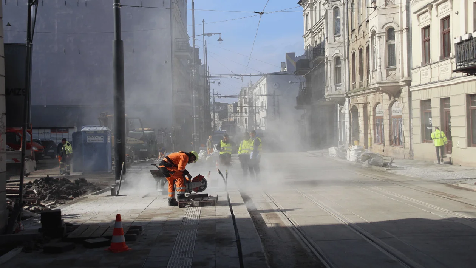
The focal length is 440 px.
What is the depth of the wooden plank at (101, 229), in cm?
692.2
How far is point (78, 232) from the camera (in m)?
6.81
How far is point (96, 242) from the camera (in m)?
6.17
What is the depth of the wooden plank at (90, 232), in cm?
687.9
